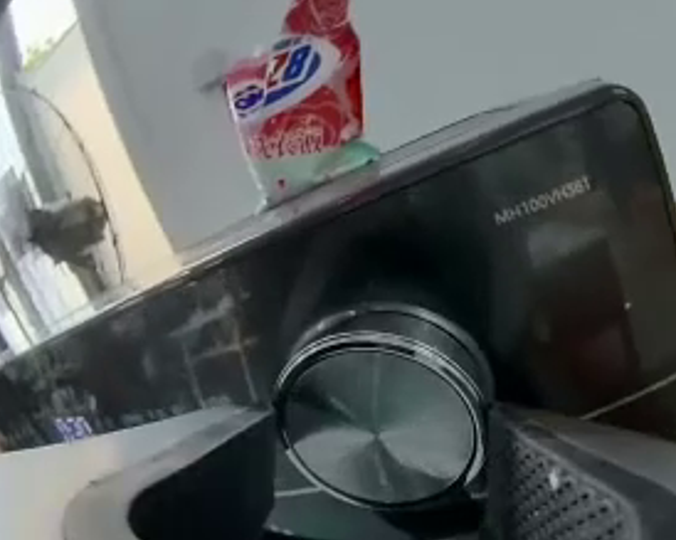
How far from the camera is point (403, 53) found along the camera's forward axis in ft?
2.409

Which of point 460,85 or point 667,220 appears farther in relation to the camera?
point 460,85

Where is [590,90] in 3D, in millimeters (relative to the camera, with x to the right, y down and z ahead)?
(68, -48, 80)

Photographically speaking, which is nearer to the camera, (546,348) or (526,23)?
(546,348)

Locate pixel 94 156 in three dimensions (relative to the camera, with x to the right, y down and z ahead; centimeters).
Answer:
(-110.7, -48.7, 149.3)

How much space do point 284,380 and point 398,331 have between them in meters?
0.034

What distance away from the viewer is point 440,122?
2.528 feet

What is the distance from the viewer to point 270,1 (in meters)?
0.766

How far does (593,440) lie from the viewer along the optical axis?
63mm

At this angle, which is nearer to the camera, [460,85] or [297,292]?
[297,292]

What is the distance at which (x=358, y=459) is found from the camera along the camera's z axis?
10.2 cm

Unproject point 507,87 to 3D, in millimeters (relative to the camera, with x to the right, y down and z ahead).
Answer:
(364, -395, 698)

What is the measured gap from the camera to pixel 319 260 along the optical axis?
0.354 feet

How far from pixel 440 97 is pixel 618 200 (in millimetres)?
775

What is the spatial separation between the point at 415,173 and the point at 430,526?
0.119 metres

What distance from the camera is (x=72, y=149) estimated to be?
5.052ft

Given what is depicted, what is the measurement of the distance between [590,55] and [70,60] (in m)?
2.018

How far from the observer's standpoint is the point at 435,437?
0.310 feet

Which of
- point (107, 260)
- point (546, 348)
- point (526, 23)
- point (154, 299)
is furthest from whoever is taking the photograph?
point (107, 260)

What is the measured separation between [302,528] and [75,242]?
1.095 meters

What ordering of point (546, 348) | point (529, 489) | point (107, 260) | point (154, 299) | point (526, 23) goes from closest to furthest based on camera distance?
point (529, 489) < point (546, 348) < point (154, 299) < point (526, 23) < point (107, 260)

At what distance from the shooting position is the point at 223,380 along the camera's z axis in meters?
0.131

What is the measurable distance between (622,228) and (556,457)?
6.4cm
